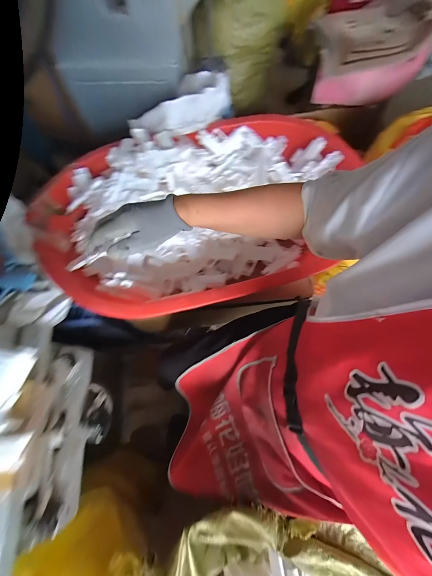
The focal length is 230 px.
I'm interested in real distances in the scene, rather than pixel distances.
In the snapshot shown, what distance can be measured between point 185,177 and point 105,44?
551 mm

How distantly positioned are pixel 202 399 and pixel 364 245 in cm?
48.2

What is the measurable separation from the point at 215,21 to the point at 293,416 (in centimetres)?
145.0

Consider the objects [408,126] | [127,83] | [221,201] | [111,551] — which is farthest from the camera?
[127,83]

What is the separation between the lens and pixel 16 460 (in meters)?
0.205

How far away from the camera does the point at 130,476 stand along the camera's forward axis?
2.405ft

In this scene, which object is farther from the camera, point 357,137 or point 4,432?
point 357,137

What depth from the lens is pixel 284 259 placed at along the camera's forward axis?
2.485ft

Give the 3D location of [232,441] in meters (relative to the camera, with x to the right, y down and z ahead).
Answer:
(0.036, 0.324, 0.487)

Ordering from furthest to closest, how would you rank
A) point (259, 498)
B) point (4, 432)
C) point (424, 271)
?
1. point (259, 498)
2. point (4, 432)
3. point (424, 271)

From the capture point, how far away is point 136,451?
0.829 m

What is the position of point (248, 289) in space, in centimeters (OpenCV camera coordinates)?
(8.2, 0.5, 58.1)

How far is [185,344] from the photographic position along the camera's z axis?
1092 mm

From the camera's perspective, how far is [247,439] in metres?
0.467

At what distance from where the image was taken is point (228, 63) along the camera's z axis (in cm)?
102.4

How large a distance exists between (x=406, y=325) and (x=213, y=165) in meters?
0.753

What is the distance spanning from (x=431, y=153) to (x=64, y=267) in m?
0.697

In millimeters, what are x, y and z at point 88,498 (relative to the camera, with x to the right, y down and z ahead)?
(-285, 471, 515)

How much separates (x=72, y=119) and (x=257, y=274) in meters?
1.099

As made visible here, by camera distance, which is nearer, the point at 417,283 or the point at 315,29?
the point at 417,283

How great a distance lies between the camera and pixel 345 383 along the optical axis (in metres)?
0.219

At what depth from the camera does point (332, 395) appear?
0.772ft

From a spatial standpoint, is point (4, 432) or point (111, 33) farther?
point (111, 33)
